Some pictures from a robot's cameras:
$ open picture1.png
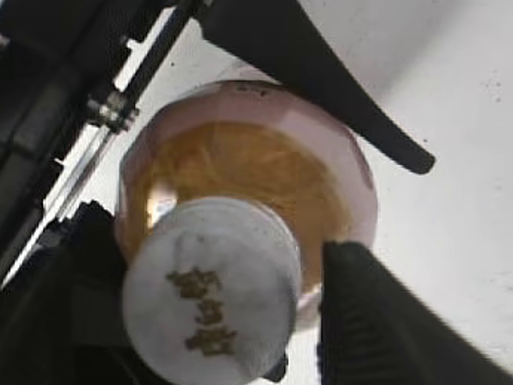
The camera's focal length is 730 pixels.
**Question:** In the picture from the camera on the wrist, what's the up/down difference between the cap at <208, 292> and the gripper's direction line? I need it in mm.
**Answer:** up: 2 millimeters

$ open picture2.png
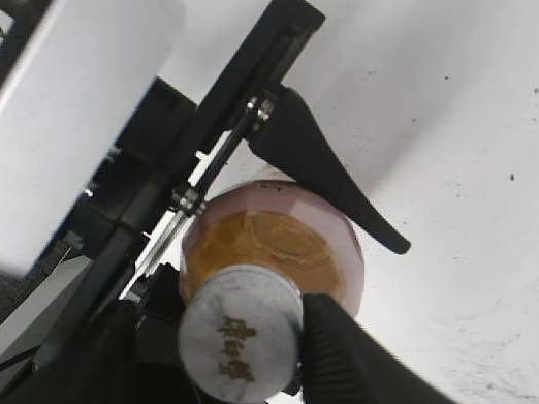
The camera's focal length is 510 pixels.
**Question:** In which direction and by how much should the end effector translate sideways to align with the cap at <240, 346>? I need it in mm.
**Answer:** right: 5 millimeters

